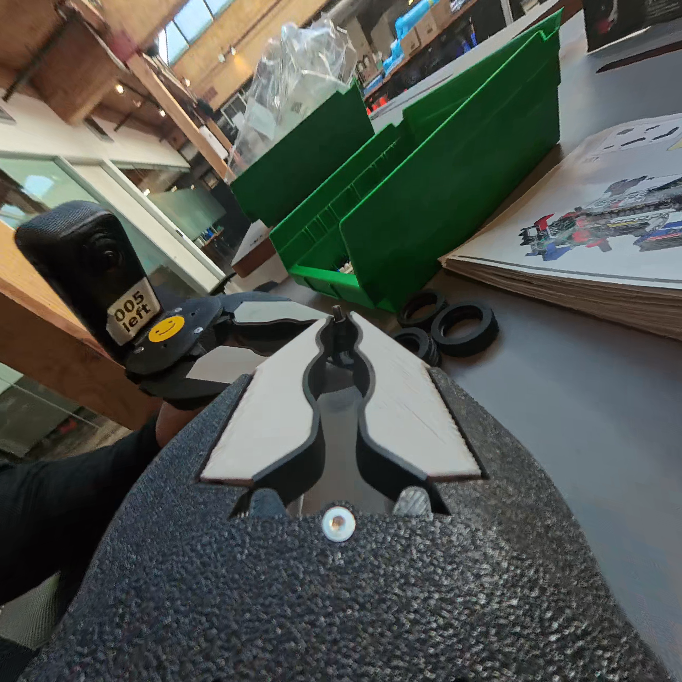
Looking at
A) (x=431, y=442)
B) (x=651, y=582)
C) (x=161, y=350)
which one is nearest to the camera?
(x=431, y=442)

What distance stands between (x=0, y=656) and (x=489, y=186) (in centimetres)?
55.7

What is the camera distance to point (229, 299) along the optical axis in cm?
21.6

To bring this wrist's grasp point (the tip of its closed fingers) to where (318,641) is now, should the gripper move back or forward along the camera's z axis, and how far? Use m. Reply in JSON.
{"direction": "back", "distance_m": 0.114}

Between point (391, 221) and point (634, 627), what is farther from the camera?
point (391, 221)

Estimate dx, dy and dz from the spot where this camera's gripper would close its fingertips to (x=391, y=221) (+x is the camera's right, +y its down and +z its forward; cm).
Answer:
(4.1, -8.1, 7.6)

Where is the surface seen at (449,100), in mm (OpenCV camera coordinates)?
(136, -302, 359)

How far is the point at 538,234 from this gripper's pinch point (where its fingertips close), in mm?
159

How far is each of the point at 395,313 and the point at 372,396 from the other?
200 millimetres

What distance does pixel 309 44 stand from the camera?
456 mm

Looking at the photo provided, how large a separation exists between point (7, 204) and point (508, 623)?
182.29 inches

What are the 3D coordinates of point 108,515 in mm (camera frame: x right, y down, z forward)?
(-221, 166, 272)

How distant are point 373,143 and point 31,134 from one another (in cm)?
479.9

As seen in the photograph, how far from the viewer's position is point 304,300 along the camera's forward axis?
1.429ft

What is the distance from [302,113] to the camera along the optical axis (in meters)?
0.488

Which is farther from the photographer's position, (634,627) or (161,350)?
(161,350)

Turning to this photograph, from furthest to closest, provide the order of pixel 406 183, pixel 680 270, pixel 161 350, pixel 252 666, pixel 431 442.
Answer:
pixel 406 183 → pixel 161 350 → pixel 680 270 → pixel 431 442 → pixel 252 666

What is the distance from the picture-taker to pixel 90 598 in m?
0.046

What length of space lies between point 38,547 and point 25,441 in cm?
467.1

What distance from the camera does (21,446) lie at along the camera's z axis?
3320 millimetres

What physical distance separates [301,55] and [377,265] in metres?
0.453

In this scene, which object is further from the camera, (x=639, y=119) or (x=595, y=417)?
(x=639, y=119)

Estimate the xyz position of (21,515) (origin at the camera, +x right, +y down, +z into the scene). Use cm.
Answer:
(-28.0, 15.2, 25.0)

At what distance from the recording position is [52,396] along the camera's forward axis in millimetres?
3213

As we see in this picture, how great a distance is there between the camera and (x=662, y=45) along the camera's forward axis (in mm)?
316

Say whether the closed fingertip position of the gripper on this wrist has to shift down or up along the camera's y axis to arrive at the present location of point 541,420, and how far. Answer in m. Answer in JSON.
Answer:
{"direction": "down", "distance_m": 0.053}

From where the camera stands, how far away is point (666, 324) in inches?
5.05
